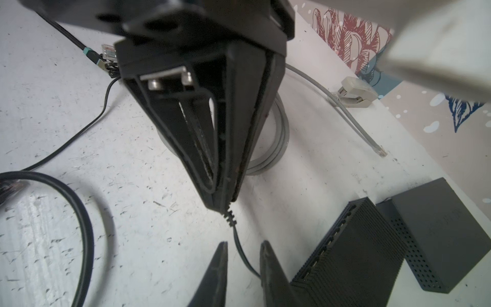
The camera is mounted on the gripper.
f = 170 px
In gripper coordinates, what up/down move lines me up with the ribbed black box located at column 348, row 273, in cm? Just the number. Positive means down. 8.3
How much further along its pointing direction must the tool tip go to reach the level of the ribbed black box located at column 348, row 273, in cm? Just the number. 3.4
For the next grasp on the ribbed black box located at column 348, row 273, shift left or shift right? right
